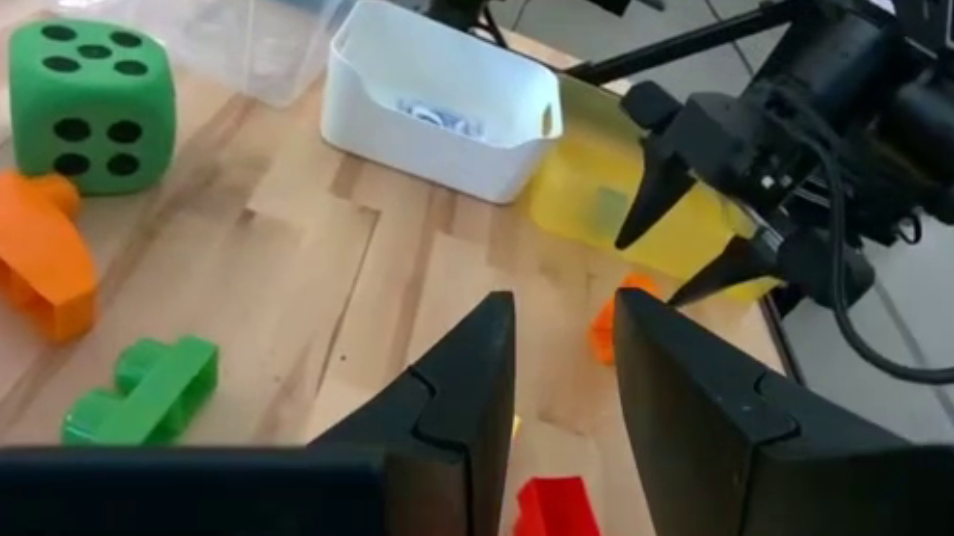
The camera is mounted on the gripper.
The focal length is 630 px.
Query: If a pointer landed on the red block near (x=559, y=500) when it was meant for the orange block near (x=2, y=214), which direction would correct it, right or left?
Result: Left
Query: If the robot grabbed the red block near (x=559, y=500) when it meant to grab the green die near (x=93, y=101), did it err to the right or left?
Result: Right
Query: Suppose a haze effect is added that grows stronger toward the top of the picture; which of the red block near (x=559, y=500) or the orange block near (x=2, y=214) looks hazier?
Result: The orange block
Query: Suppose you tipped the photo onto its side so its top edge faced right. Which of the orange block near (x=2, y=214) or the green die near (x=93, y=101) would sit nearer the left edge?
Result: The orange block
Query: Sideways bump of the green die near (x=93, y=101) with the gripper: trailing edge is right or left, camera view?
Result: Right
